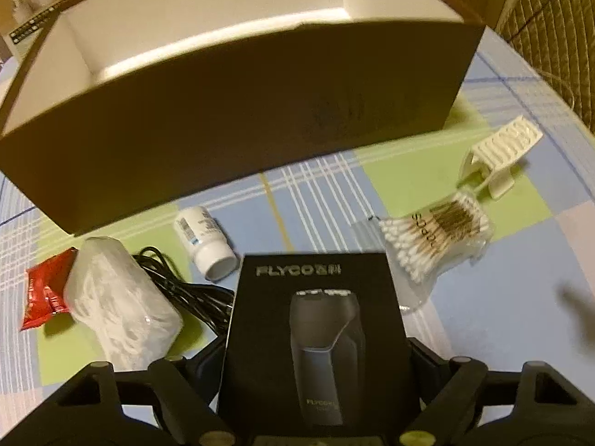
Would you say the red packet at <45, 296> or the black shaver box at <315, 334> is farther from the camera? The red packet
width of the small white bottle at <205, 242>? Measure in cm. About 2.6 cm
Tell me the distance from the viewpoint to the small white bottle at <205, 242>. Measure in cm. About 20.8 cm
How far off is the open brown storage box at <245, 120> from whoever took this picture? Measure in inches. About 8.0 in
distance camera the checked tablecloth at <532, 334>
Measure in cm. About 21.0 cm
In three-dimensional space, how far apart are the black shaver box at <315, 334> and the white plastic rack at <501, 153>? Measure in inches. About 7.6 in
